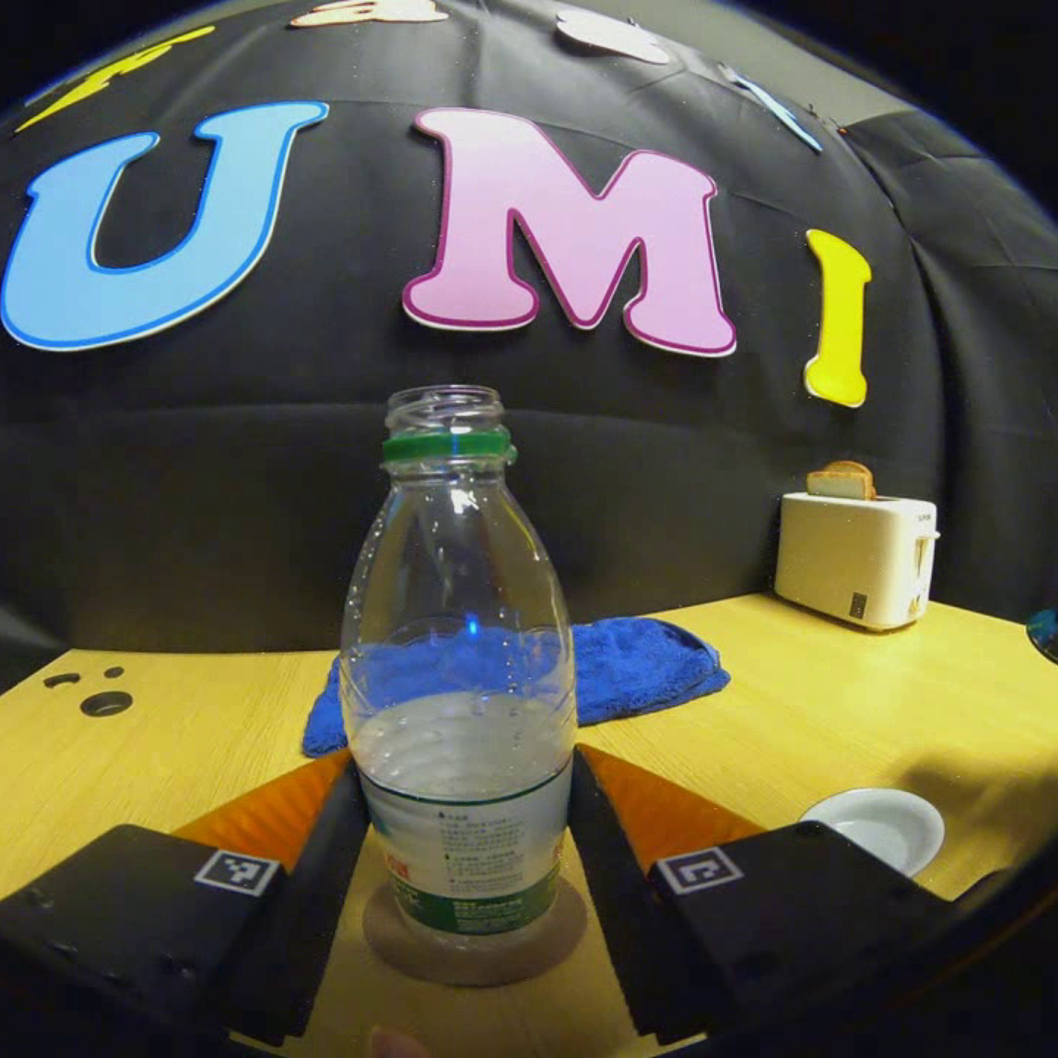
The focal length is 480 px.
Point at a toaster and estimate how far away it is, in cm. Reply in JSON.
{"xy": [855, 556], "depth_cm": 39.6}
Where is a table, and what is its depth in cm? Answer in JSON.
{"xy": [175, 735], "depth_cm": 27.6}
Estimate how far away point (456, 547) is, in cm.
9.0
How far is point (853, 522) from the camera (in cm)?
39.6
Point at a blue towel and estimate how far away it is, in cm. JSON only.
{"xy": [645, 669], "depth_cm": 34.3}
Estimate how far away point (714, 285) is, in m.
0.370
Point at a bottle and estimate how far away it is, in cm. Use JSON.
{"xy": [462, 691], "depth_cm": 8.7}
